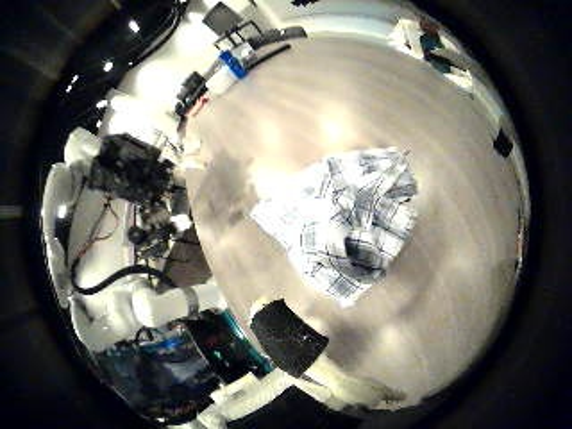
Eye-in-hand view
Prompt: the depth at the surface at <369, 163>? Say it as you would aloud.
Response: twenty-one centimetres

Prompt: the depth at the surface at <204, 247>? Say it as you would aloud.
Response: forty centimetres

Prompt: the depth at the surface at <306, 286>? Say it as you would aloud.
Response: twenty-five centimetres

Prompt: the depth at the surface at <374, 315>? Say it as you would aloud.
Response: eighteen centimetres

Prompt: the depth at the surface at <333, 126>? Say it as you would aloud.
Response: twenty-eight centimetres

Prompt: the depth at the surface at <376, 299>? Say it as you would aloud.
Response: eighteen centimetres

